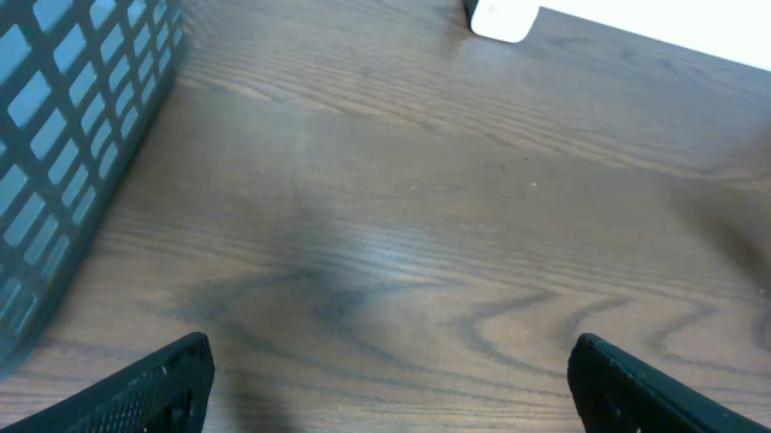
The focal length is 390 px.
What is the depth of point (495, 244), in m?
0.377
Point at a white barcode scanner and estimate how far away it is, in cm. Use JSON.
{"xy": [501, 18], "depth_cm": 53.2}
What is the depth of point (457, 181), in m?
0.405
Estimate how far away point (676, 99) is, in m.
0.622
